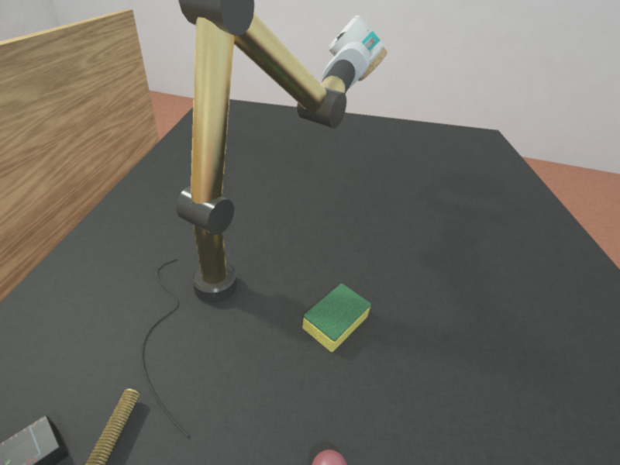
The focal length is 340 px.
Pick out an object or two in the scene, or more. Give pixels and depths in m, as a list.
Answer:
- bolt (113, 428): 0.407 m
- sponge (335, 316): 0.550 m

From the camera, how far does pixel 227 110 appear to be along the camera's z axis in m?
0.436

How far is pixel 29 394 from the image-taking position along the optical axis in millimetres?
452

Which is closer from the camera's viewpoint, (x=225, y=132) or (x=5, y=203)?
(x=225, y=132)

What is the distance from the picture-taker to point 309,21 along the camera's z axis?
2502 millimetres

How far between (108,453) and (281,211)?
541mm

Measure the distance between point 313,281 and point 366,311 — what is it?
12.3 cm

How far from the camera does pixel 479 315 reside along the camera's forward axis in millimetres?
622

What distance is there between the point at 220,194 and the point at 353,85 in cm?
251.3

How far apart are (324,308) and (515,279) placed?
42.4 cm

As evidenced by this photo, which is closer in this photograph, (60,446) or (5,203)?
(60,446)

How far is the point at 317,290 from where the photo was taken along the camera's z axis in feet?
2.082

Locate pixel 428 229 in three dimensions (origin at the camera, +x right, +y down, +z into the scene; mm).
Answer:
(281, -8, 811)

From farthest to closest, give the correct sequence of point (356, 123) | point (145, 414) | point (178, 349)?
1. point (356, 123)
2. point (178, 349)
3. point (145, 414)

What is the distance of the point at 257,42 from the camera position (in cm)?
41.5

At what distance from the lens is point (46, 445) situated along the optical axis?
386 mm

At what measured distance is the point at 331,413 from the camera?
468mm

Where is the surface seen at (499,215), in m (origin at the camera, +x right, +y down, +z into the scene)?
(0.487, -0.045, 0.884)
